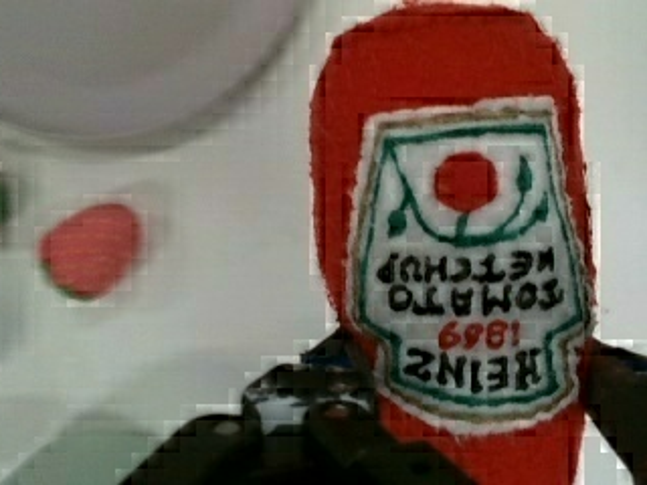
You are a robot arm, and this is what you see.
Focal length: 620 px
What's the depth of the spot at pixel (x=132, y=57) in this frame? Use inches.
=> 12.9 inches
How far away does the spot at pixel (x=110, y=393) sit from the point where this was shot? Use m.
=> 0.318 metres
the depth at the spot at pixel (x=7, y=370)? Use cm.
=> 32.0 centimetres
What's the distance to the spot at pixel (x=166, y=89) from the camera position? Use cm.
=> 32.8 centimetres
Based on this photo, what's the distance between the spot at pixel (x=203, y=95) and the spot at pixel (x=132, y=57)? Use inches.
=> 1.6 inches
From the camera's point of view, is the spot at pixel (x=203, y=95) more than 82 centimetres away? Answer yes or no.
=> no
